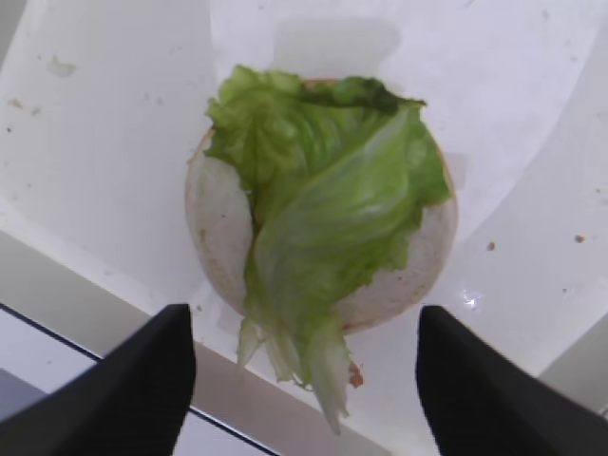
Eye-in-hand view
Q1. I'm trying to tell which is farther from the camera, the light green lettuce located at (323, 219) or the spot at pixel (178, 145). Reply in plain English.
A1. Seen from the camera, of the light green lettuce located at (323, 219) and the spot at pixel (178, 145) the further one is the spot at pixel (178, 145).

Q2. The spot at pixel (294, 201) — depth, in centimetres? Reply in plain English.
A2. The spot at pixel (294, 201) sits 13.3 centimetres from the camera.

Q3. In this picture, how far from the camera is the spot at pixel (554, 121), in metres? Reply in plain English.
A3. Looking through the camera, the spot at pixel (554, 121) is about 0.154 metres away.

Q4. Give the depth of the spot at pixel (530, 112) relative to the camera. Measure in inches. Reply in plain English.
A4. Seen from the camera, the spot at pixel (530, 112) lies at a depth of 6.1 inches.

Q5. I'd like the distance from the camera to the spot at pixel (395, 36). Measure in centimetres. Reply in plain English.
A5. The spot at pixel (395, 36) lies at roughly 14.9 centimetres from the camera.

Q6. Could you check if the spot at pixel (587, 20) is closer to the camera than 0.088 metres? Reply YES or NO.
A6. NO.

